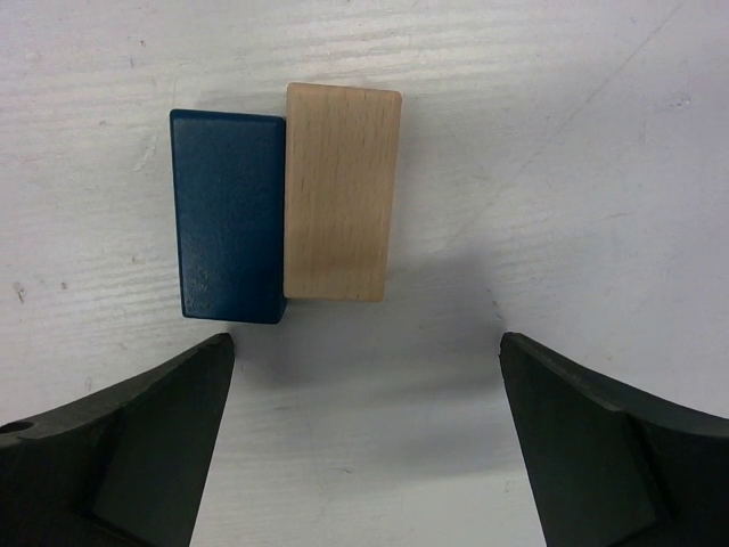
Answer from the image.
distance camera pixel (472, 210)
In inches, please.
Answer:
About 5.4in.
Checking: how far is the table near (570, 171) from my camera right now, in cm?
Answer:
About 13.3cm.
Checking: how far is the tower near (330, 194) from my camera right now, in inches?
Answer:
About 4.7in.
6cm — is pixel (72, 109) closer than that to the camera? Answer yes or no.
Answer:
No.
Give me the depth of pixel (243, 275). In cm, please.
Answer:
About 12.7cm.
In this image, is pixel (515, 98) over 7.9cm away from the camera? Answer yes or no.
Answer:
Yes.
